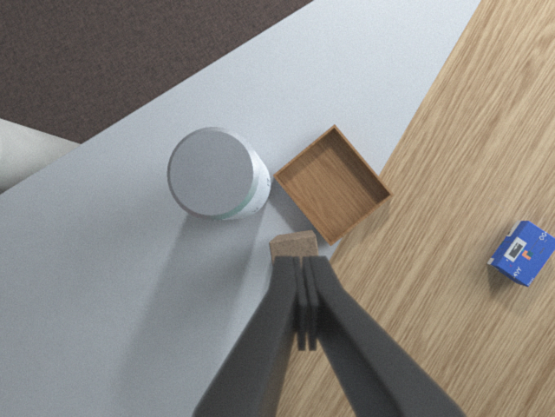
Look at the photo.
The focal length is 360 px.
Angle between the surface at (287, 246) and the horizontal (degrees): 0 degrees
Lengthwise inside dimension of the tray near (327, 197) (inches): 3.5 inches
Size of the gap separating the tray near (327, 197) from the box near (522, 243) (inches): 4.7 inches
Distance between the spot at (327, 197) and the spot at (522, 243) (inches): 7.6 inches
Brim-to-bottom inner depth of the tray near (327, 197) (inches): 0.5 inches
